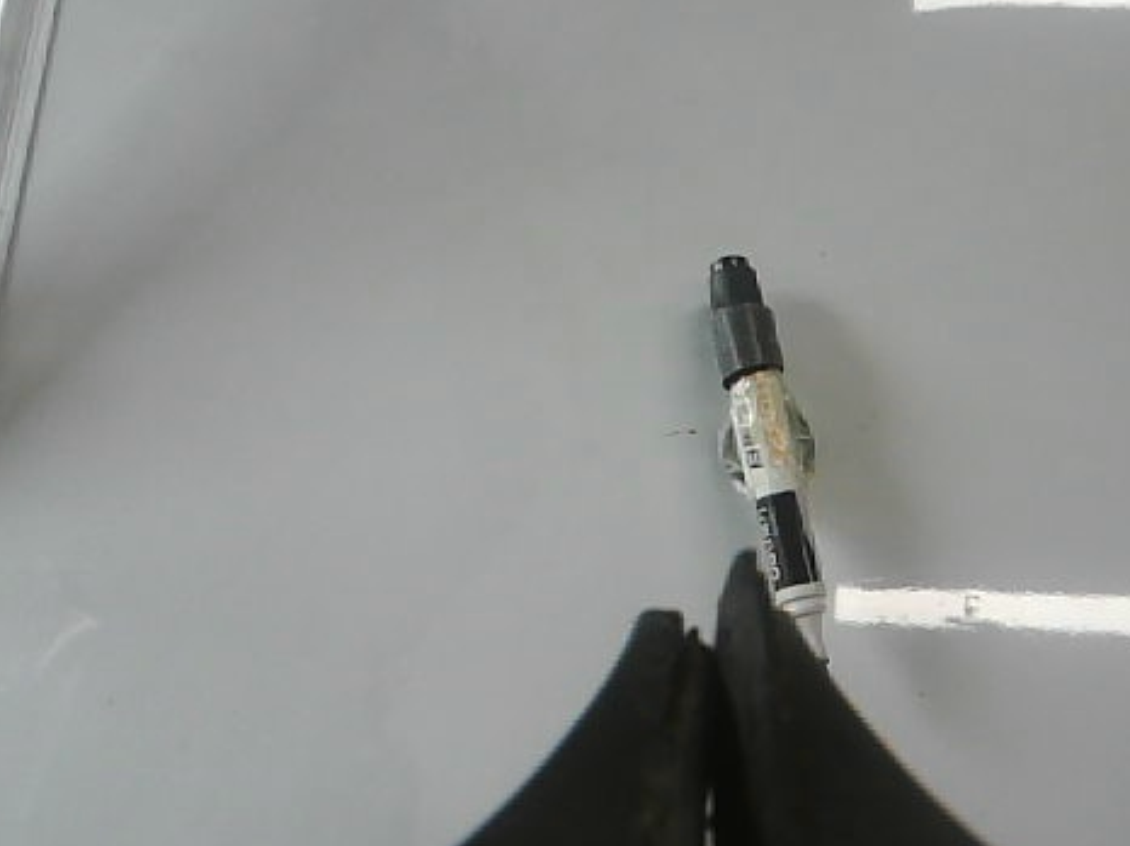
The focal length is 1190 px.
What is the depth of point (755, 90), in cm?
41.2
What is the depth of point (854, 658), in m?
0.366
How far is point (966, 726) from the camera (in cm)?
36.0
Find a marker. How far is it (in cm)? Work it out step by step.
Position in the image: (774, 447)
Edges: (730, 463), (810, 452)
Apparent span = sqrt((810 - 730)^2 + (463 - 452)^2) = 81 px
Actual span: about 2.5 cm
Depth = focal length * actual span / apparent span = 1190 * 2.5 / 81 = 36.7 cm
